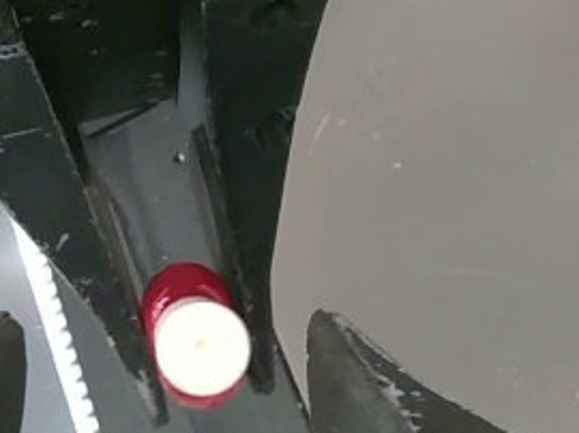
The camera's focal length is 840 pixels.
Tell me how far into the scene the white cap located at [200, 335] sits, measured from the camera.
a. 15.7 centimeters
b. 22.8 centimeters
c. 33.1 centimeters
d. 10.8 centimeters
a. 15.7 centimeters
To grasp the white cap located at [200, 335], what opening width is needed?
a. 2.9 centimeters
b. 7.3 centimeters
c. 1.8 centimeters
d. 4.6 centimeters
c. 1.8 centimeters
